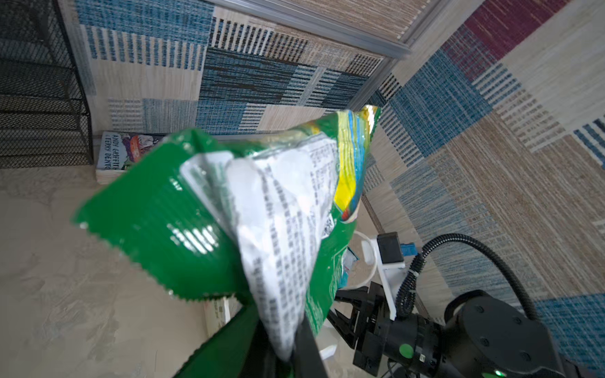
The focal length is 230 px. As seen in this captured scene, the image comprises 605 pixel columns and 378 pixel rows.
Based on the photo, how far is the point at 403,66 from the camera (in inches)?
29.56

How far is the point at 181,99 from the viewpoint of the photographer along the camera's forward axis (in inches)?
22.18

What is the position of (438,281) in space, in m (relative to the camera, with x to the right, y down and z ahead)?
(0.417, 0.268, 0.760)

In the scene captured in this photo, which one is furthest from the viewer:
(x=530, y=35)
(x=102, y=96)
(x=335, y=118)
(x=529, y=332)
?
(x=530, y=35)

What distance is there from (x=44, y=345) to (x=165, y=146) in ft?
1.736

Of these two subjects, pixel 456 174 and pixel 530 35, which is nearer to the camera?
pixel 530 35

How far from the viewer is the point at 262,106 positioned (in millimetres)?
714

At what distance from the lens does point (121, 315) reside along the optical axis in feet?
1.309

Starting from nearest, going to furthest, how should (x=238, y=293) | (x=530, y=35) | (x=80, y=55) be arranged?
(x=238, y=293) < (x=80, y=55) < (x=530, y=35)

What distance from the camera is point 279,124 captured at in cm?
82.3

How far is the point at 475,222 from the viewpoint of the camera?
66.2cm

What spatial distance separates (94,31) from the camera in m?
0.371

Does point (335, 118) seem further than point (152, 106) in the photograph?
No

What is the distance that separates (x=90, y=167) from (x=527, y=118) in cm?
98.3

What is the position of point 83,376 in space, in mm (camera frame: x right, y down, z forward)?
(-355, 284, 343)

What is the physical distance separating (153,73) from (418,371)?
66.3 centimetres

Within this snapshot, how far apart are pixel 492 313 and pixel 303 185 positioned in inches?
10.29

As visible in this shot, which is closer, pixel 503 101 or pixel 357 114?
pixel 357 114

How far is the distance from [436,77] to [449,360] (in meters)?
0.667

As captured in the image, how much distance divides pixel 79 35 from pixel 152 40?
0.373ft

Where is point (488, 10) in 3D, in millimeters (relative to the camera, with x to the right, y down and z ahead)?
(434, -393, 582)

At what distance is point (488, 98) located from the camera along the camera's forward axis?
1.983 ft

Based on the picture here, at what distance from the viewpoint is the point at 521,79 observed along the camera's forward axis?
0.556 meters
